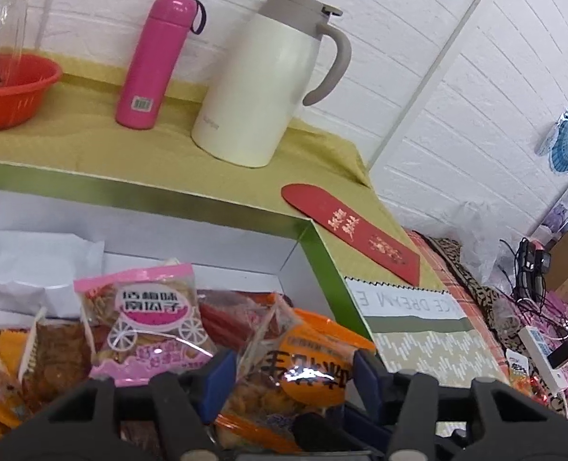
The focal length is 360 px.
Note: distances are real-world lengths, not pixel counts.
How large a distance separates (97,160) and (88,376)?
290 mm

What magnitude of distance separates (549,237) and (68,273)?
157.5 centimetres

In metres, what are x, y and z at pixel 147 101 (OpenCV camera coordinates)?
(-0.189, -0.182, 0.446)

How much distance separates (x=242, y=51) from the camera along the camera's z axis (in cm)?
43.7

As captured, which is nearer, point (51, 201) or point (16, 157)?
point (51, 201)

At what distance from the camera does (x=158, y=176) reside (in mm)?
398

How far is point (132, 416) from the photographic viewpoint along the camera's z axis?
0.083 metres

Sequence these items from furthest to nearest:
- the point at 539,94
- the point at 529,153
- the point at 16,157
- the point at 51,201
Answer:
the point at 529,153, the point at 539,94, the point at 16,157, the point at 51,201

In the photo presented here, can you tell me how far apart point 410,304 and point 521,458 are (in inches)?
14.93

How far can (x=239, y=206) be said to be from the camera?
0.273 metres

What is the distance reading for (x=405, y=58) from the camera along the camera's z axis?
23.21 inches

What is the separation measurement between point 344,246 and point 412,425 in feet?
1.268

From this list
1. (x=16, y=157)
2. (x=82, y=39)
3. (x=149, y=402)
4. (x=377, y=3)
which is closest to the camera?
(x=149, y=402)

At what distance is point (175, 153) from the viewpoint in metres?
0.458

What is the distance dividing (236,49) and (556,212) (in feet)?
4.232

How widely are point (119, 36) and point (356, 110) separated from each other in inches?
17.26

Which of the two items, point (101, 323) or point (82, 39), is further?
point (82, 39)

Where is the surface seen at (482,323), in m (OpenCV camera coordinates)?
(0.406, 0.183, 0.630)

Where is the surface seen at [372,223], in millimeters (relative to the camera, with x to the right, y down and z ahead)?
(137, -12, 545)

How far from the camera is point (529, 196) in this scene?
97.3cm

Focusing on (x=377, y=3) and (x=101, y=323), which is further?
(x=377, y=3)

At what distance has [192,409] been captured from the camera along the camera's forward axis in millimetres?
75

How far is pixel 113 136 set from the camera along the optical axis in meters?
0.422
